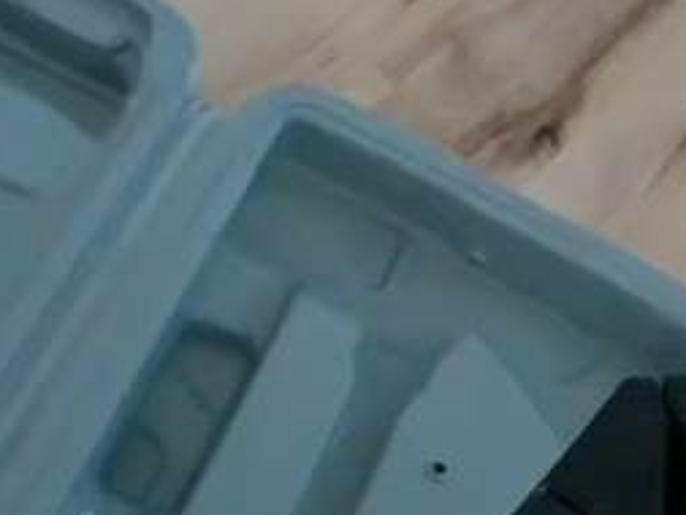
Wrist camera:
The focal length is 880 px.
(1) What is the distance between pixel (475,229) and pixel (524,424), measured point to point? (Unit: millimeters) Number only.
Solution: 41
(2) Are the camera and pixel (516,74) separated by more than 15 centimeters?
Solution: yep
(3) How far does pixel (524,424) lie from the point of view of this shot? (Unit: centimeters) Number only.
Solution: 16.7
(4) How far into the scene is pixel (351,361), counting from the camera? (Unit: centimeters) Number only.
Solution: 16.7
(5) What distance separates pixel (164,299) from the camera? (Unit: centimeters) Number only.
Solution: 15.6
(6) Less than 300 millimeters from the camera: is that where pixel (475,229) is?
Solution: yep
